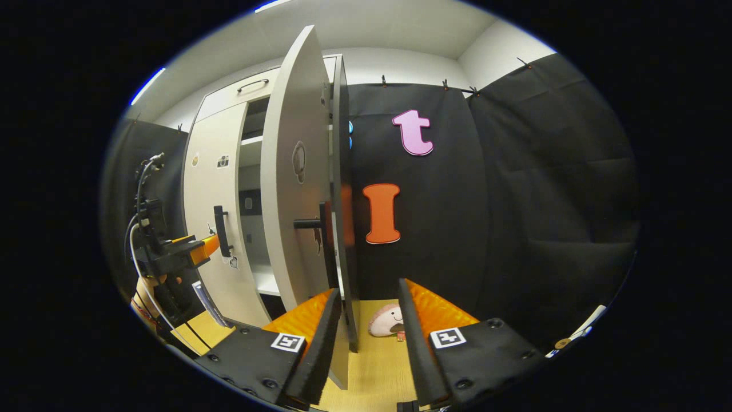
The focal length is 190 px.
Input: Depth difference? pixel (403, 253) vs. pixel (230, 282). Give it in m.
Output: 0.270 m
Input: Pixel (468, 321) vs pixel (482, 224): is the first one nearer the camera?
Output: yes
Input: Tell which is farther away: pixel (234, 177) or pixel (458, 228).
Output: pixel (458, 228)
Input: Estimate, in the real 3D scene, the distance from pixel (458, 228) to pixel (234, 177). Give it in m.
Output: 0.599 m
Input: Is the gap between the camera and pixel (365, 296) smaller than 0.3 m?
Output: no
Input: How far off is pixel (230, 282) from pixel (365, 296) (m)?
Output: 0.397 m
